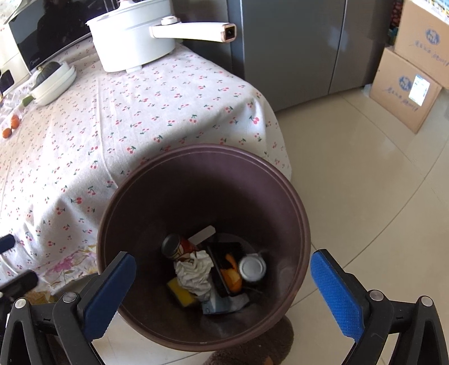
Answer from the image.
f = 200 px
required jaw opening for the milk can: 5.5 cm
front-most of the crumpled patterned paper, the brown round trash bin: the brown round trash bin
